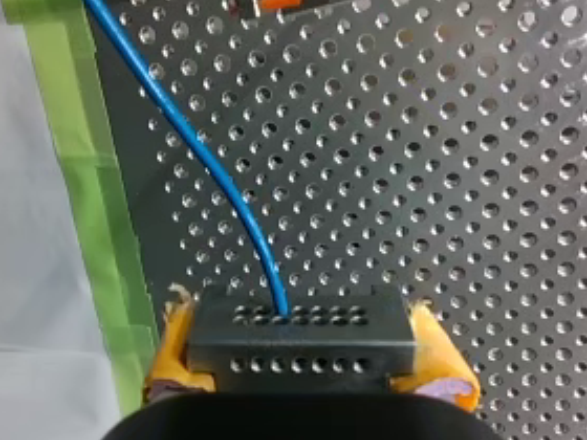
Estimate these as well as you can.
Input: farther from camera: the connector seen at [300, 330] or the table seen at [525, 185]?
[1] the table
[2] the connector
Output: 1
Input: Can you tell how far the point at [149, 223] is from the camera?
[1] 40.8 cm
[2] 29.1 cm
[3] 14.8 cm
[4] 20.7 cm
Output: 1
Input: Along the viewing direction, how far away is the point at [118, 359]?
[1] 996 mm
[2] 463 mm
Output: 2
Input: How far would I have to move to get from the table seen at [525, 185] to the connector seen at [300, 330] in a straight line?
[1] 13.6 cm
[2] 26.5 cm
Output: 2
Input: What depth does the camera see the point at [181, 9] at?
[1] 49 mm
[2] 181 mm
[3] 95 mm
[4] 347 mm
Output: 4
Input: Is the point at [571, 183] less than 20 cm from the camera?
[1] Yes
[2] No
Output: 2
